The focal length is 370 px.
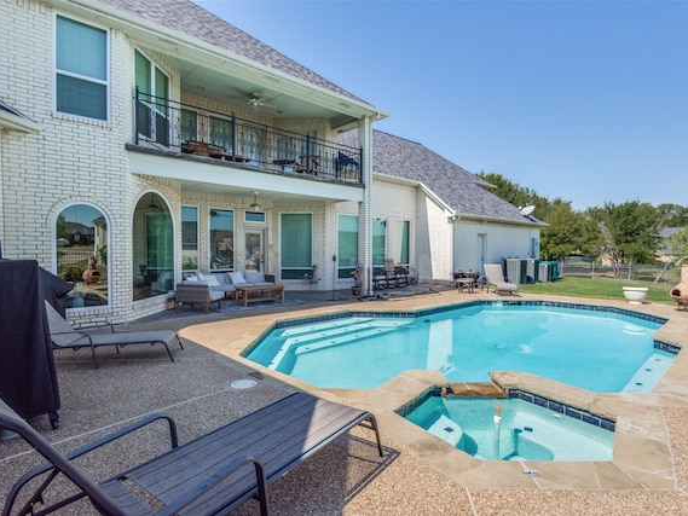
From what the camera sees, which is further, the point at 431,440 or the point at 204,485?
the point at 431,440

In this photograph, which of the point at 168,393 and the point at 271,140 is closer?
the point at 168,393

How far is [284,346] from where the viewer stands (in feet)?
27.7

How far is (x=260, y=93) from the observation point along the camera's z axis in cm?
1162

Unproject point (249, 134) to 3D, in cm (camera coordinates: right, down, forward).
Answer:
(-347, -454, 1343)

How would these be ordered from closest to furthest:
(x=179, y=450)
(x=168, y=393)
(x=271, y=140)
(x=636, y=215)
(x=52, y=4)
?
1. (x=179, y=450)
2. (x=168, y=393)
3. (x=52, y=4)
4. (x=271, y=140)
5. (x=636, y=215)

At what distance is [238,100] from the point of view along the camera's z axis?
12.4 m

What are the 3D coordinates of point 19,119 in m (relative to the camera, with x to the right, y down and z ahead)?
(-5.96, -2.56, 6.69)

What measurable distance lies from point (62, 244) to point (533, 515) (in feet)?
29.7

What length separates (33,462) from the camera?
3164mm

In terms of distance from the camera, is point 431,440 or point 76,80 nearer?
point 431,440

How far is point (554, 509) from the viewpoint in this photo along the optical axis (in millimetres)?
2651

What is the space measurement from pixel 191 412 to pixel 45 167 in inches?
254

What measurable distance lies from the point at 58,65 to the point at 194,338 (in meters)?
6.19

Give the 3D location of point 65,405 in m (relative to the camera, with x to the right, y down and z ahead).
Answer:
(-3.28, 1.74, 4.30)

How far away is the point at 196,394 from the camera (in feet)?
15.2

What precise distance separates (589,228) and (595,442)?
3409 cm

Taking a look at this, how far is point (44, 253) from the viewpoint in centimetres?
739

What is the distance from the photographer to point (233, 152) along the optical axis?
9967mm

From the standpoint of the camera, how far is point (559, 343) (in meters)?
9.57

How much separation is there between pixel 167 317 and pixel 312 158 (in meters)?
7.52

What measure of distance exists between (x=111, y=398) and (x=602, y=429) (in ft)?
19.6

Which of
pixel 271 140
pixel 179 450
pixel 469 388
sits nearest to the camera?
pixel 179 450
